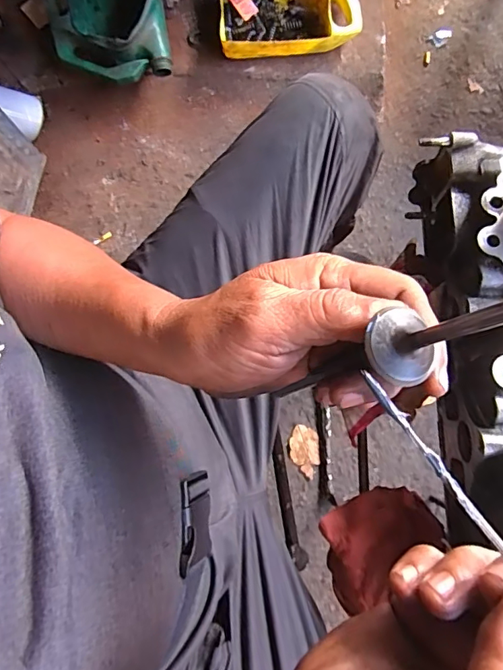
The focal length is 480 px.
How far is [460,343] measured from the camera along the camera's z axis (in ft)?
1.351

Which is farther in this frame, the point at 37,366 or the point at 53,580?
the point at 37,366

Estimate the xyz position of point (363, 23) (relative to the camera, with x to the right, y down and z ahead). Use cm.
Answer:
(23.7, -66.2, 92.1)

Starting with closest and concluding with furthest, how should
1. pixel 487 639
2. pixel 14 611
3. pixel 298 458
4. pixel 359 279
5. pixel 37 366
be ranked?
pixel 487 639 < pixel 359 279 < pixel 14 611 < pixel 37 366 < pixel 298 458

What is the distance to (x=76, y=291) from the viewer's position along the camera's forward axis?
293mm

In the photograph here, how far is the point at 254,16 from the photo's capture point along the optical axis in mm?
945

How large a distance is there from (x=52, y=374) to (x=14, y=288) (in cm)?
6.0

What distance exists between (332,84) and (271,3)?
27.65 inches

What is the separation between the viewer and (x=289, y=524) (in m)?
0.597

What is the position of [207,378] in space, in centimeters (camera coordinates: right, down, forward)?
(-1.9, 1.8, 22.7)

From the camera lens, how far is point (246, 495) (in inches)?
17.76

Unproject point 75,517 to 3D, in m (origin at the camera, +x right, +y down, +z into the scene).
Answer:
(-0.091, 0.093, 0.277)

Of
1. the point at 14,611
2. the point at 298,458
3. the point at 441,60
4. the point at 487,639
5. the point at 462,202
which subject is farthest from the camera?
the point at 441,60

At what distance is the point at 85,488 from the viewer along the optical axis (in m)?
0.281

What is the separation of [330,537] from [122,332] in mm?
308

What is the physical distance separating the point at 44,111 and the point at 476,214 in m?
0.957

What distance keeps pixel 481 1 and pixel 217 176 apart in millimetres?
1020

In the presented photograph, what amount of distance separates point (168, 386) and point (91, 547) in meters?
0.143

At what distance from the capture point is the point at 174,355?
23.4 centimetres

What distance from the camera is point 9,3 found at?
0.979 m

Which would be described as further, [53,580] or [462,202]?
[462,202]

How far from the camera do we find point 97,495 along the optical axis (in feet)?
0.934

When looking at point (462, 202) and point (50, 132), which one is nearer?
point (462, 202)
